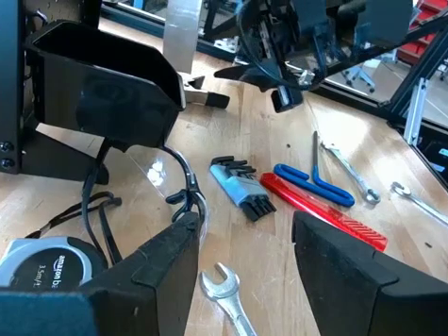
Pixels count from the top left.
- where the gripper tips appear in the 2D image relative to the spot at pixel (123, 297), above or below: Above
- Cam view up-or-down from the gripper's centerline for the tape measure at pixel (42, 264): Down
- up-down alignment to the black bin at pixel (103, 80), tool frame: 4.4cm up
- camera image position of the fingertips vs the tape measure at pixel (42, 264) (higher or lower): Higher
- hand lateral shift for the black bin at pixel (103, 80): 9.0cm left
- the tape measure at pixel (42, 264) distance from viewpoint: 16.2cm
